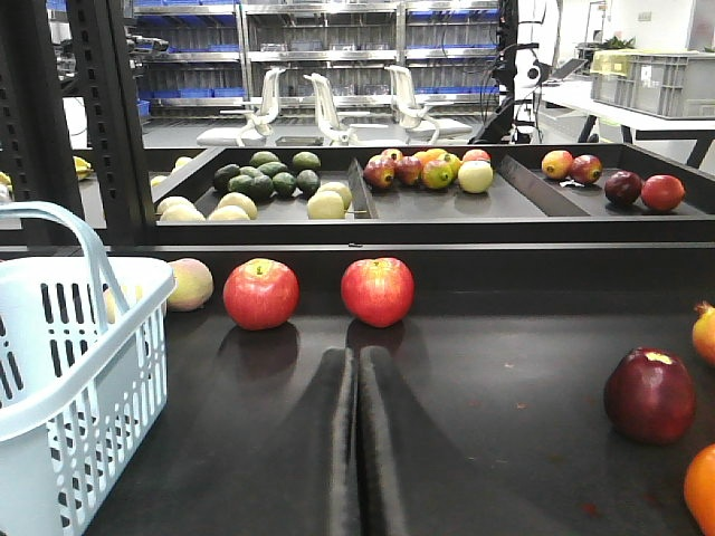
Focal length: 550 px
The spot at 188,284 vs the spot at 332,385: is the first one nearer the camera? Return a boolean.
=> False
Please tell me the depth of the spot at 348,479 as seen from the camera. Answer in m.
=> 0.069
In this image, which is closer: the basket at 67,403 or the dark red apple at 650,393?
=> basket
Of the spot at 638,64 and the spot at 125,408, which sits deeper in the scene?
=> spot at 638,64
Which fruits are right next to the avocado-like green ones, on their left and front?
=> Pale yellow, round fruits
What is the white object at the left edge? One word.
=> Basket
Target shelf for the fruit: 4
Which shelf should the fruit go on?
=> The fruit should go on shelf 4.
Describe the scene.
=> A black display stand holds groups of fruit in red, green, yellow and orange, with a container standing on its near surface. A dark gripper reaches in from the bottom of the view. Behind the stand are white chairs, metal shelving with blue bins, and a table with grey crates.
